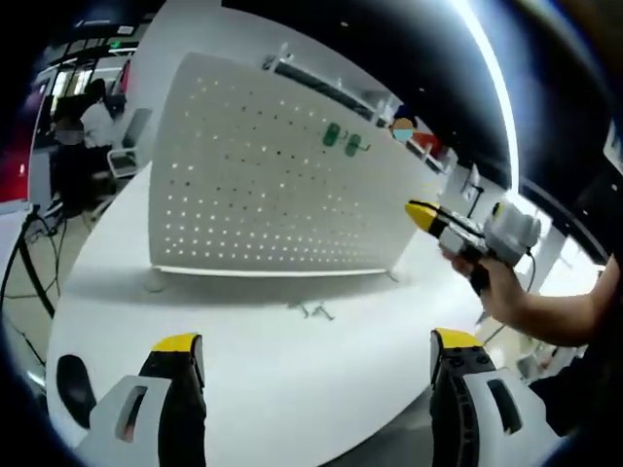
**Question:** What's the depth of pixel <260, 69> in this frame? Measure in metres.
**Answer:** It's 0.212 metres away.

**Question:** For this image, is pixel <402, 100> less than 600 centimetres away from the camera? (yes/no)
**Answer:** yes

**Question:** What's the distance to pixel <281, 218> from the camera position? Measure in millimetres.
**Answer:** Roughly 379 millimetres from the viewpoint.

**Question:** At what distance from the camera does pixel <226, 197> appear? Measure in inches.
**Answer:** The depth is 12.1 inches.

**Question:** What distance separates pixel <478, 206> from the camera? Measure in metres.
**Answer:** 4.143 metres, roughly.

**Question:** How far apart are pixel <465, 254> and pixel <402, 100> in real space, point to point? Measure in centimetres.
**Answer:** My estimate is 408.6 centimetres.

